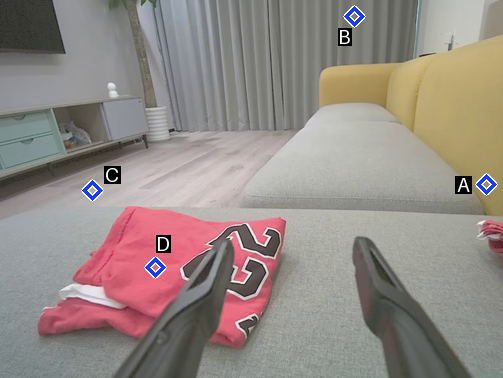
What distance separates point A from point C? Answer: Best guess: 6.7 feet.
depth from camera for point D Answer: 1.0 feet from the camera.
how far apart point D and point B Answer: Somewhere around 12.0 feet.
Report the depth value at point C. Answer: 6.5 feet from the camera.
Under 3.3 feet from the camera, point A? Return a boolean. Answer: True
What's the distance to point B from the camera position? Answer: Looks like 10.5 feet.
